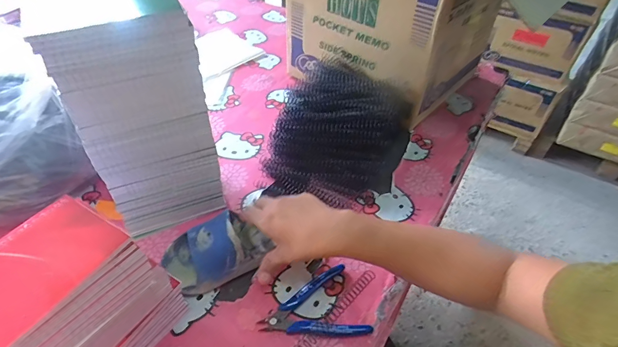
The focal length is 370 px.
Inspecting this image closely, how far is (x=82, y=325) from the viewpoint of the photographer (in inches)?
11.53

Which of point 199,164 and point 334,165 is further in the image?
point 334,165

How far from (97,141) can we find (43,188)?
0.530ft

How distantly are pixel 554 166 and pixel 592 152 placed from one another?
163mm

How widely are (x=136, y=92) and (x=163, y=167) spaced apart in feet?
0.344

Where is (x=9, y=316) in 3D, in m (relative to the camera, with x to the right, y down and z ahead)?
(-0.205, 0.098, 0.252)

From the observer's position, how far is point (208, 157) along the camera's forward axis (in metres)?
0.461

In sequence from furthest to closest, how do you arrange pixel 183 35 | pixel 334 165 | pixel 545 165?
pixel 545 165 → pixel 334 165 → pixel 183 35

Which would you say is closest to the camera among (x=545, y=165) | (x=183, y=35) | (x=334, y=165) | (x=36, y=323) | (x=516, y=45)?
(x=36, y=323)

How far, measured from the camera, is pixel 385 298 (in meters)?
0.442

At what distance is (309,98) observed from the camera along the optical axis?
597mm

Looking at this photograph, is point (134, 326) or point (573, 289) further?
point (134, 326)

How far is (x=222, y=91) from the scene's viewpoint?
76.7 cm

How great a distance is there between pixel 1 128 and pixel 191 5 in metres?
0.756

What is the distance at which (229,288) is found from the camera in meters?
0.451

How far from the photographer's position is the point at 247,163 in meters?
0.607

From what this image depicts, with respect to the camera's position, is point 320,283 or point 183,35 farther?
point 320,283

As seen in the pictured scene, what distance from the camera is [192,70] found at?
15.13 inches

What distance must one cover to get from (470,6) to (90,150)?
1.850ft

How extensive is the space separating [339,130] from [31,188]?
1.366ft

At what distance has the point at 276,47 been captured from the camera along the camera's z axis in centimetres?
91.9

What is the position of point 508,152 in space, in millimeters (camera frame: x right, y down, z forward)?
(1041, -108, 1921)

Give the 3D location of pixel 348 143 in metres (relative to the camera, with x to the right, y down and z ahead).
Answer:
(0.059, -0.045, 0.553)
